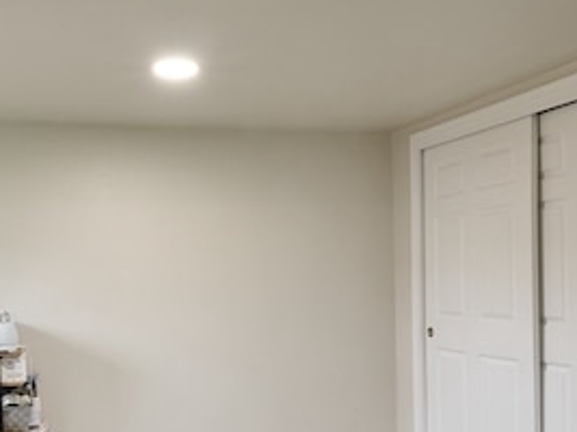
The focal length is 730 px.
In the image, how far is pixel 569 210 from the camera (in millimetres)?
3539

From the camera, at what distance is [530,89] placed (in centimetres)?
378

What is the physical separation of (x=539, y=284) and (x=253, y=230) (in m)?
1.70

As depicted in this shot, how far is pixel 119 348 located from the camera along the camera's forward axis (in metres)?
4.24

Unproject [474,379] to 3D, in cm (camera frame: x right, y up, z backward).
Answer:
(101, -91, -410)

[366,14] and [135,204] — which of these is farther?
[135,204]

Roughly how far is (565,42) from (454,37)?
479mm

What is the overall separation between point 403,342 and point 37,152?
2.55 meters

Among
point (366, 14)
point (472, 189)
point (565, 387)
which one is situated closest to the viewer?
point (366, 14)

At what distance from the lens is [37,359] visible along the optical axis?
161 inches

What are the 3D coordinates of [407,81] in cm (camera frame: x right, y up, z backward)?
(55, 63, -371)

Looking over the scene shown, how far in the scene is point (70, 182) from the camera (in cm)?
425

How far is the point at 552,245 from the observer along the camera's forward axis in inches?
143

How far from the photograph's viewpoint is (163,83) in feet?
11.5

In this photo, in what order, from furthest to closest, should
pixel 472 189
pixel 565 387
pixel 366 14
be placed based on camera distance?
pixel 472 189
pixel 565 387
pixel 366 14

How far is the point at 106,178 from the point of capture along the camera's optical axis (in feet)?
14.2

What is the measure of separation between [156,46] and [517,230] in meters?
1.99

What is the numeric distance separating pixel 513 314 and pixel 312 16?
1.91 meters

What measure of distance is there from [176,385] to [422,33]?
2.47m

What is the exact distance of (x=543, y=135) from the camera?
3744 millimetres

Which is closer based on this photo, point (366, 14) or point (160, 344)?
point (366, 14)

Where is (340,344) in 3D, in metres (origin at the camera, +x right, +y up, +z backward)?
(0.32, -0.83, -4.70)

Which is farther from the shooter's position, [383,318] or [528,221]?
[383,318]
